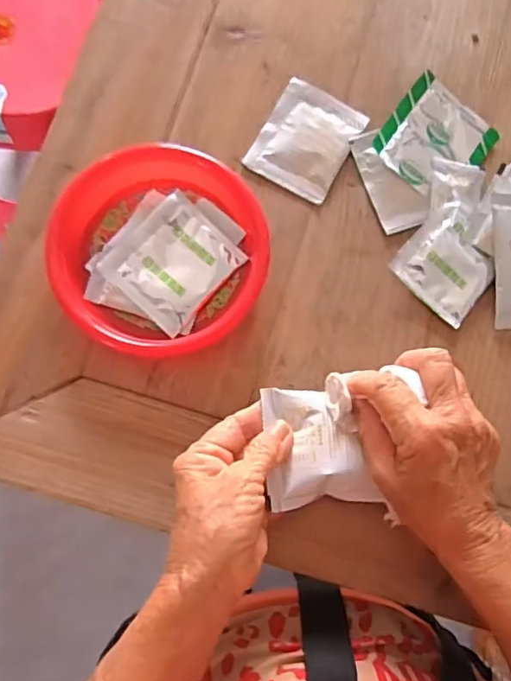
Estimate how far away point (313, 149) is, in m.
0.411
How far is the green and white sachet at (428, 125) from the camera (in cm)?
41.5
